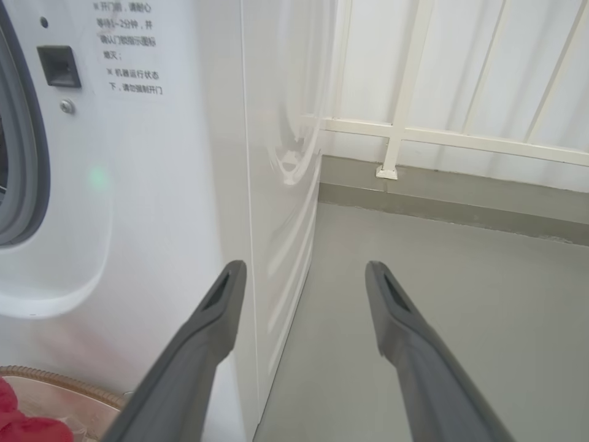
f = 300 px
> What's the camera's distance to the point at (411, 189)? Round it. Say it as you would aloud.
one hundred centimetres
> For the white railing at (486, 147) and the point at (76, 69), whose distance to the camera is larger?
the white railing at (486, 147)
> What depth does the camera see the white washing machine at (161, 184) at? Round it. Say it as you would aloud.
seventeen centimetres
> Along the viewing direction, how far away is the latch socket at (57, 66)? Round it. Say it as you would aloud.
seventeen centimetres
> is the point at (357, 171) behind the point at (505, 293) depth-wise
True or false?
true
